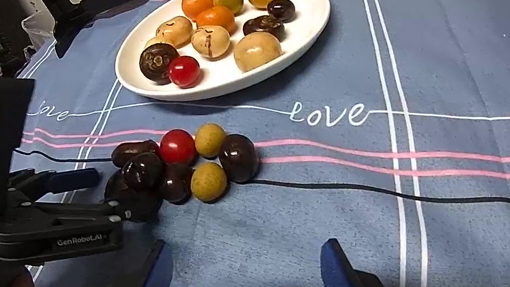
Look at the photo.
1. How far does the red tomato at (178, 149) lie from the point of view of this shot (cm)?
24.2 cm
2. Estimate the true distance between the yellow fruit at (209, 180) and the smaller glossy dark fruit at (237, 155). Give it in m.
0.027 m
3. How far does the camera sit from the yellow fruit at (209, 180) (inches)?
8.6 in
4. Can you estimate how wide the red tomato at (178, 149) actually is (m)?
0.030 m
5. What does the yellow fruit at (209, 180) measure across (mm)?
26 mm
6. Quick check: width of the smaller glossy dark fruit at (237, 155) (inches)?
1.1 in
